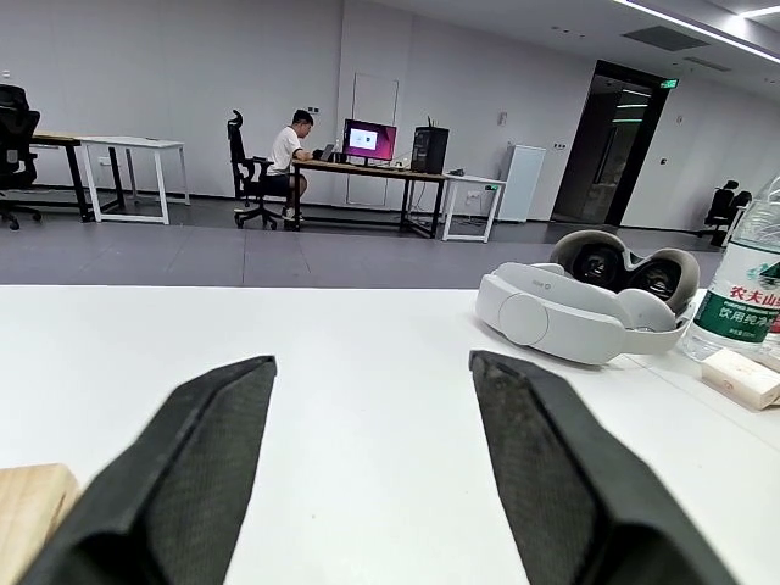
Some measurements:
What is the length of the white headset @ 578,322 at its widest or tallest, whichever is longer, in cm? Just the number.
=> 18.9
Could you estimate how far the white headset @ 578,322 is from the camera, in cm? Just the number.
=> 32.5
